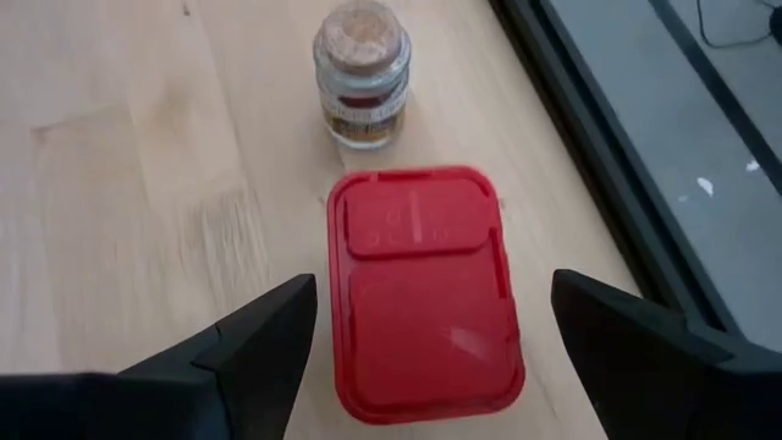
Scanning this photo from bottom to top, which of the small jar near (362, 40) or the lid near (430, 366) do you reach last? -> the small jar
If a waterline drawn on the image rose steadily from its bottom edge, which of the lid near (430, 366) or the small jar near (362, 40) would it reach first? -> the lid
